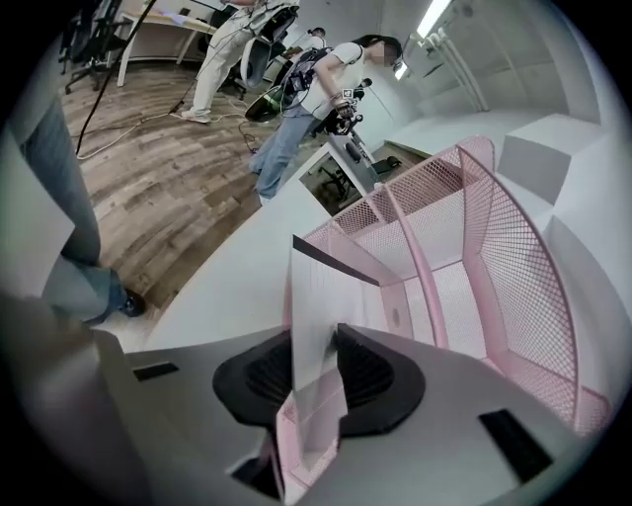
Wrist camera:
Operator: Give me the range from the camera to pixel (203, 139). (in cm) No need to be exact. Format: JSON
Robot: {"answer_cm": 98}
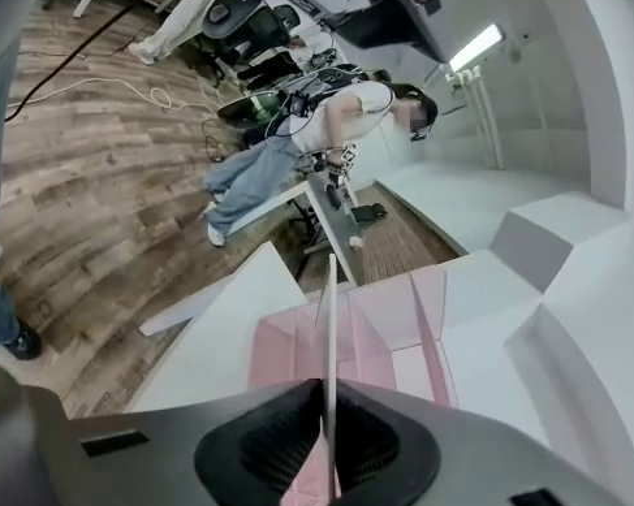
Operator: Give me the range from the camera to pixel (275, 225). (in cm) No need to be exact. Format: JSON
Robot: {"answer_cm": 219}
